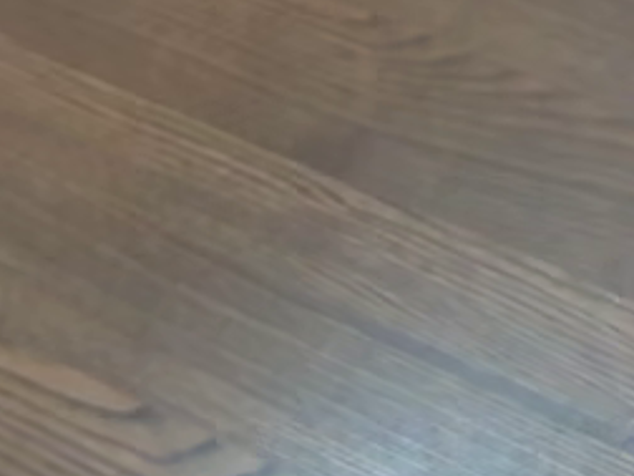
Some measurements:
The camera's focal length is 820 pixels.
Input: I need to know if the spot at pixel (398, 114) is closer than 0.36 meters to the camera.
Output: No.
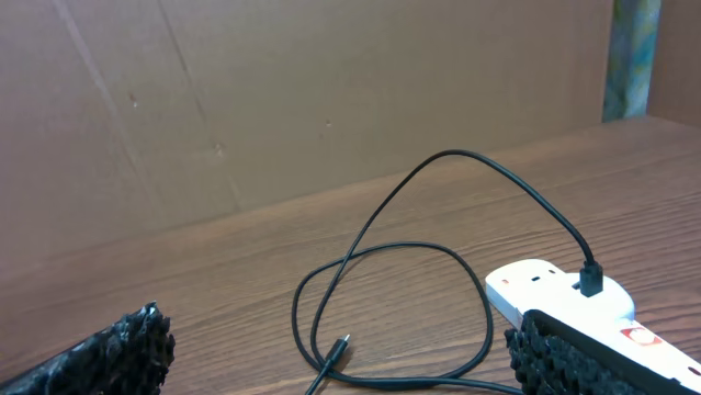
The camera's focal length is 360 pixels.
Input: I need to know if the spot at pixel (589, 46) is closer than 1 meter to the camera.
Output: Yes.
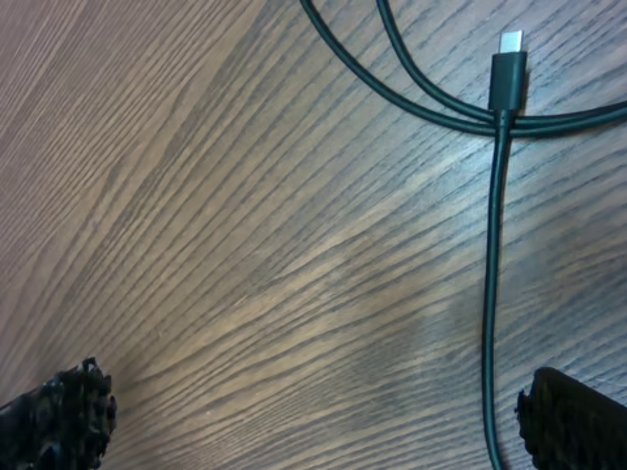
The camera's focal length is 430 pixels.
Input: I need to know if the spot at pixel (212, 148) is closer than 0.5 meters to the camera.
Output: Yes.
